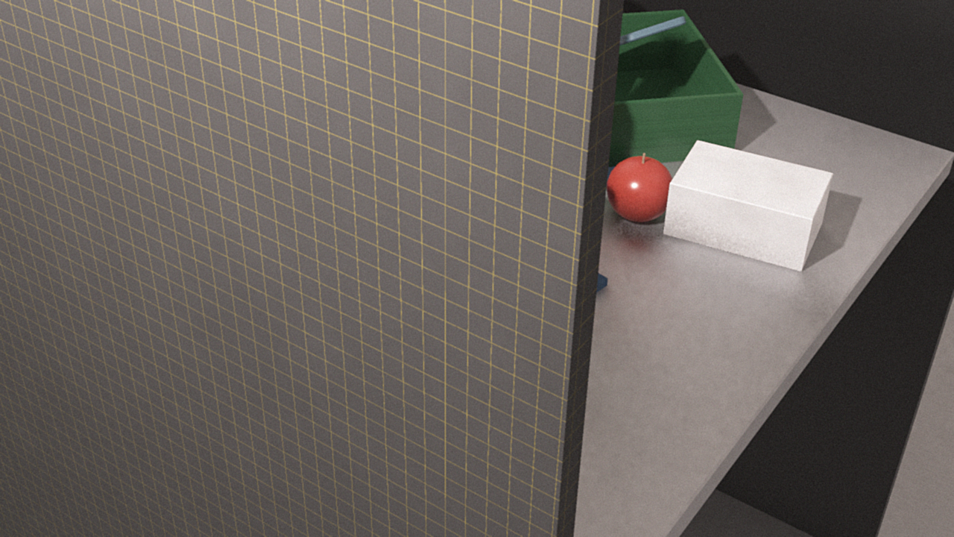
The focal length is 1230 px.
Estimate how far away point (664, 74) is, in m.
1.444
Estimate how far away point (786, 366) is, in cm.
104.2
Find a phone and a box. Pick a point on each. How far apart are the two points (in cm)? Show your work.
Phone: pixel (652, 30), depth ≈ 124.4 cm
Box: pixel (747, 204), depth ≈ 113.2 cm
Offset in the image plane ≈ 19.6 cm
Depth offset = 124.4 - 113.2 = 11.2 cm
Straight-line distance = sqrt(offset in the image plane^2 + depth offset^2) = sqrt(19.6^2 + 11.2^2) = 22.6 cm
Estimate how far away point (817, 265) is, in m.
1.157
